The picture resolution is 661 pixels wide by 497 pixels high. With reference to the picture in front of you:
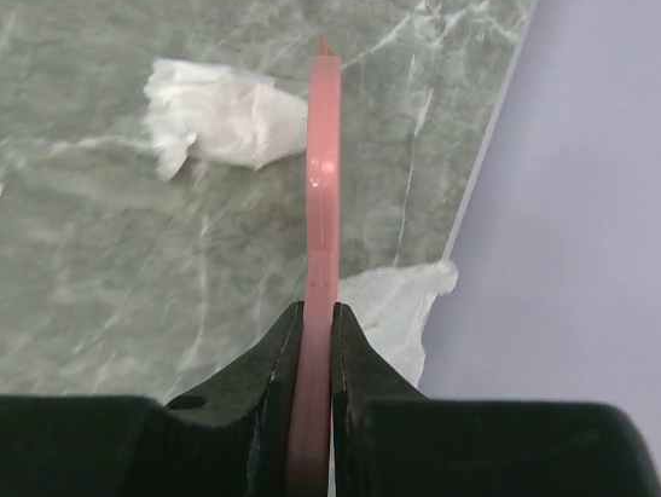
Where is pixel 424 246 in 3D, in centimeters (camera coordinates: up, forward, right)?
(0.2, 33.0, 6.6)

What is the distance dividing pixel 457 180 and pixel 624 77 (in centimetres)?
12.5

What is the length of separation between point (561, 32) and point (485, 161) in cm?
11.4

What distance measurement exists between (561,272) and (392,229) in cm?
11.5

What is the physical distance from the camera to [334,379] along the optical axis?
8.9 cm

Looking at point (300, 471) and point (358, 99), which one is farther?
point (358, 99)

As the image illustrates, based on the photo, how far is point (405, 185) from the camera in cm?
31.1

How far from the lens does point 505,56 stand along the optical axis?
1.095ft

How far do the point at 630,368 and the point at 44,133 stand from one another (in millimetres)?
320

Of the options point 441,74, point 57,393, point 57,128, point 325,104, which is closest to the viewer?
point 325,104

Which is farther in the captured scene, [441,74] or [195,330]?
[441,74]

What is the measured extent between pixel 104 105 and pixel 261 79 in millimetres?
78

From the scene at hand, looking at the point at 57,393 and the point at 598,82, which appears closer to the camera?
the point at 57,393

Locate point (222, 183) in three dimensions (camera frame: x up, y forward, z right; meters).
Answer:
(0.034, 0.251, -0.056)

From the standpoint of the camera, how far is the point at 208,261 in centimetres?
25.5

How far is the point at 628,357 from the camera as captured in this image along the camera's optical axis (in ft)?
0.864

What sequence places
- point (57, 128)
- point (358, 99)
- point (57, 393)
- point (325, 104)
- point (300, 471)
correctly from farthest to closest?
1. point (358, 99)
2. point (57, 393)
3. point (57, 128)
4. point (325, 104)
5. point (300, 471)

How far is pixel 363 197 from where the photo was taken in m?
0.296

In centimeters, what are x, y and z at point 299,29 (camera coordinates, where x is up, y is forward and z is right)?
(11.7, 25.5, -1.7)

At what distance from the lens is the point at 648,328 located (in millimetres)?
259

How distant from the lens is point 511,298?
1.095 feet

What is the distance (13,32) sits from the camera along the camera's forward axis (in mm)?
196

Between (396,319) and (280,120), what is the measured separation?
5.90 inches
